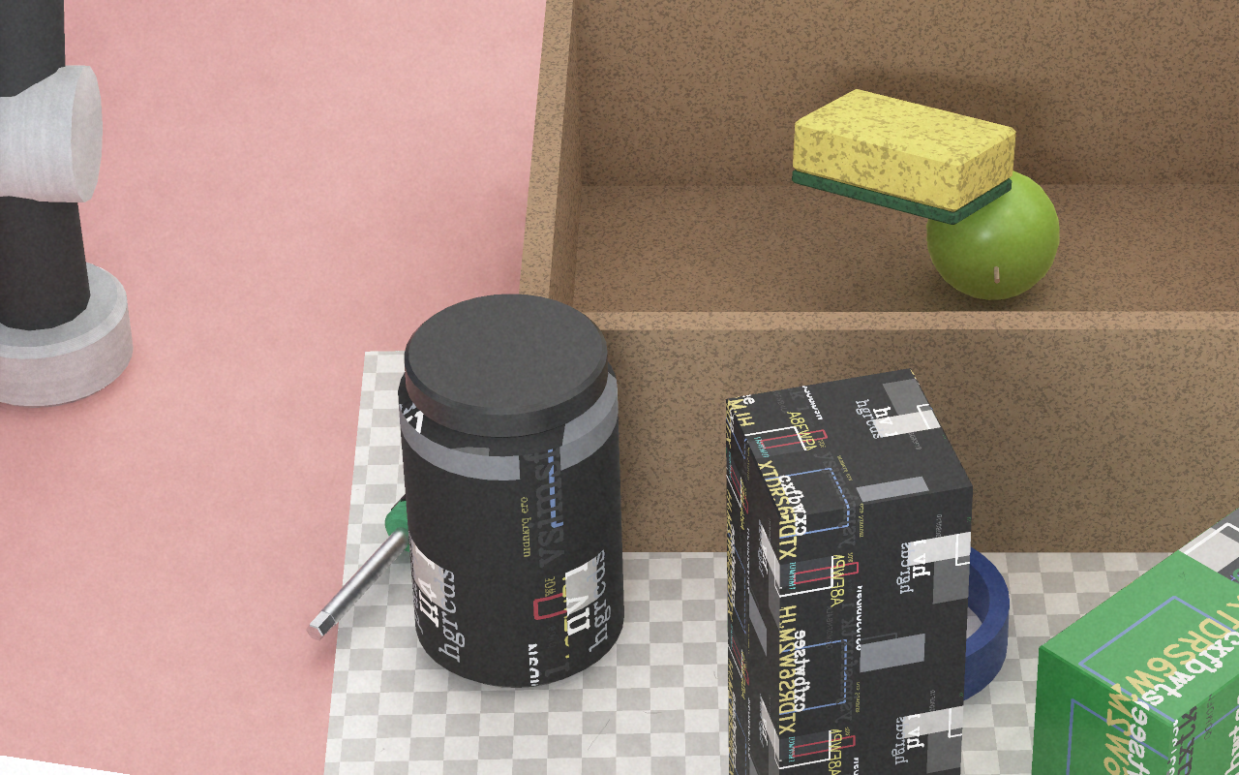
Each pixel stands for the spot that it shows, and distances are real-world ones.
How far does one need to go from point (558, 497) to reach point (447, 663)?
10.5cm

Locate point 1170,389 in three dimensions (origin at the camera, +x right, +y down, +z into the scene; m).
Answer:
(0.233, 0.001, 1.511)

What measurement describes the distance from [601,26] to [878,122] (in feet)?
0.534

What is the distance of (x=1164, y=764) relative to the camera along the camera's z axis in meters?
1.372

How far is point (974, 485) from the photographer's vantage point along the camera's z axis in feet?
5.069

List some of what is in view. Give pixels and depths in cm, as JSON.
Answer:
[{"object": "sponge", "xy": [903, 156], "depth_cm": 163.5}]

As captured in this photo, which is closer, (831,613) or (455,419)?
(831,613)

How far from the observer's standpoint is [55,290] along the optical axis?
165.0 cm

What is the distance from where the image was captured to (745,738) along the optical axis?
1407 mm

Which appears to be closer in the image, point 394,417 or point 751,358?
point 751,358

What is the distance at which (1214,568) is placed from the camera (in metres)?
1.434

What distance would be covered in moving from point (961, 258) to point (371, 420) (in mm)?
287

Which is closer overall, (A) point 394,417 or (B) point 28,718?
(B) point 28,718

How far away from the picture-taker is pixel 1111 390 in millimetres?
1512

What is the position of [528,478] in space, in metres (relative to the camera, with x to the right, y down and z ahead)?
(-0.036, 0.036, 1.430)

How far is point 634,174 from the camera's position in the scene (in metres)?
1.798

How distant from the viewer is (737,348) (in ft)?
4.938

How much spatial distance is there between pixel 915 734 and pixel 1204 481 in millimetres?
244
